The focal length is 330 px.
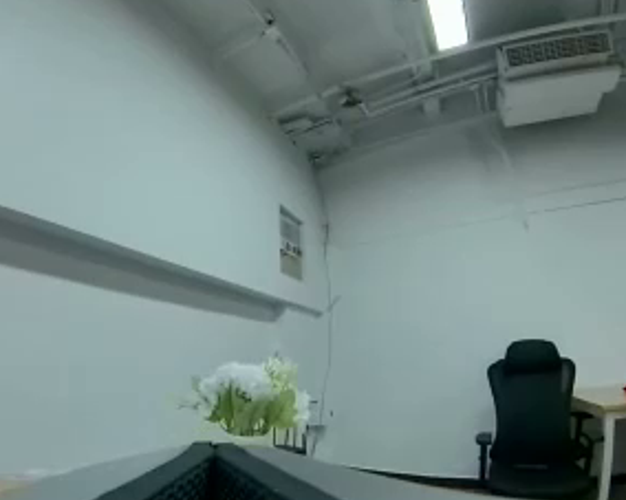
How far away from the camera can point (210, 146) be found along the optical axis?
1851mm

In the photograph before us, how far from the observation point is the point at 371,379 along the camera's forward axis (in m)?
2.76

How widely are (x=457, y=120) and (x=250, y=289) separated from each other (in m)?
2.45

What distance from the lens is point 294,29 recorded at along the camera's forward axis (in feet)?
7.35

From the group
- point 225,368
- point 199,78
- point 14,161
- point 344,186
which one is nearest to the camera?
point 225,368

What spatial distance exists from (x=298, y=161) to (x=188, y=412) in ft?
7.71

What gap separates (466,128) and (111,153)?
9.798ft

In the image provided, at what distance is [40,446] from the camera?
77.6 centimetres

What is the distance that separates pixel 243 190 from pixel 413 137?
6.233ft

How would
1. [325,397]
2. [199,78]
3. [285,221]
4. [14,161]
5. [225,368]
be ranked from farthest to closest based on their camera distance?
1. [325,397]
2. [285,221]
3. [199,78]
4. [14,161]
5. [225,368]

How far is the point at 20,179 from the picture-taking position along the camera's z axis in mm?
796

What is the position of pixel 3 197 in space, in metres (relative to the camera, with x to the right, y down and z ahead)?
(-0.927, -0.193, 0.730)

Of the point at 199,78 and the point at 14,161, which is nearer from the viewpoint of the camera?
the point at 14,161

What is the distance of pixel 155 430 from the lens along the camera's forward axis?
4.186 ft

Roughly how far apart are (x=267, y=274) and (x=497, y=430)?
1703 mm

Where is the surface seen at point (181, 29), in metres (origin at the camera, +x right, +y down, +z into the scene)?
(-0.732, -1.418, 1.797)

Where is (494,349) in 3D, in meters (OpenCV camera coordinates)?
(1.443, 0.729, 2.532)

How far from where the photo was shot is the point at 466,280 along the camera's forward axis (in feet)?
9.02

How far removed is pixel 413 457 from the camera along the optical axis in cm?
246.1

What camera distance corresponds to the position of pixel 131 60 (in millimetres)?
1357

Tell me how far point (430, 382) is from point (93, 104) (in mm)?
2889

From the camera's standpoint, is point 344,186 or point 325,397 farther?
point 344,186
